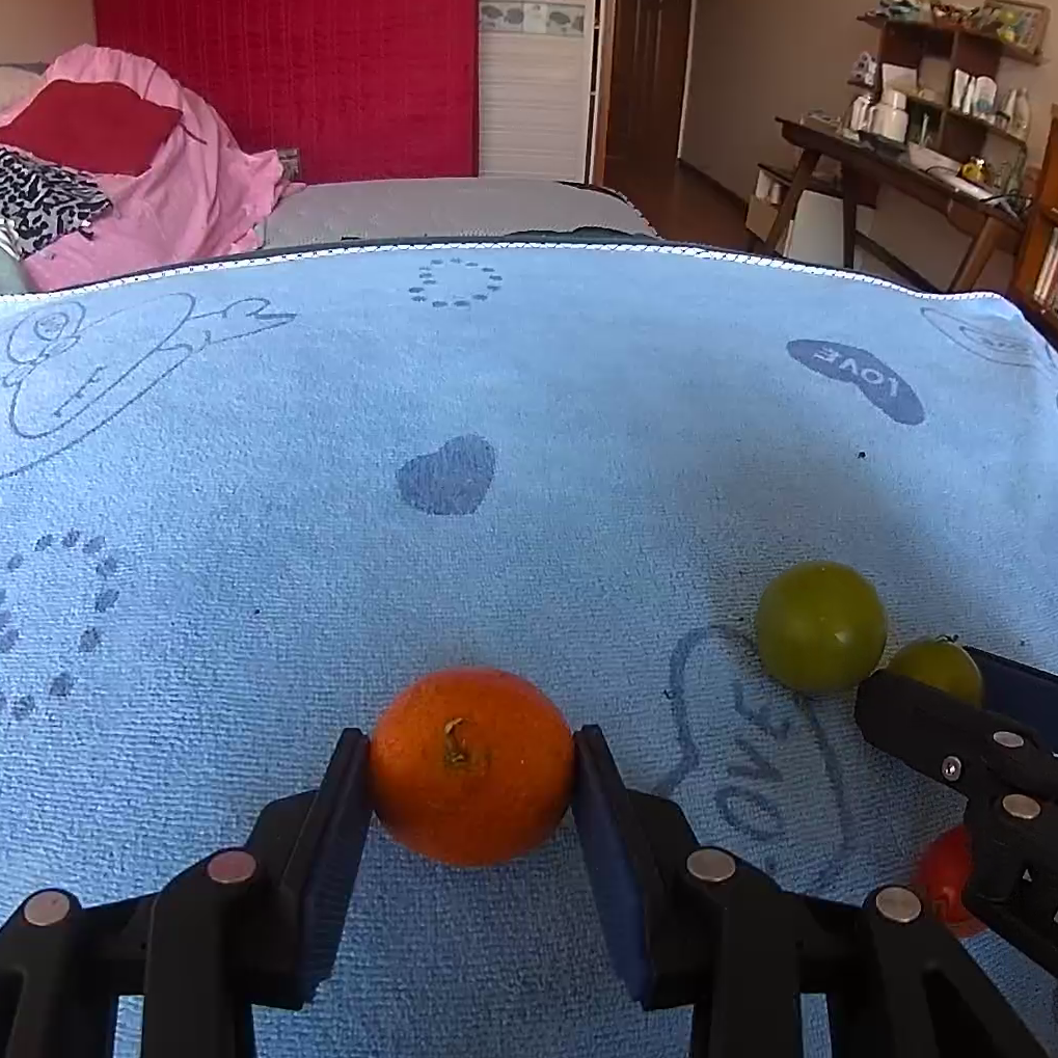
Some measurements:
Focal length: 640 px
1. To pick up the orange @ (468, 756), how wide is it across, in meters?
0.036m.
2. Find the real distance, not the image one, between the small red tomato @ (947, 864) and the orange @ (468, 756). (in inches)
4.3in.
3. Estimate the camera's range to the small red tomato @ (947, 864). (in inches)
3.9in.
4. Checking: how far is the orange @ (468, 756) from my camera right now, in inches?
4.2in.
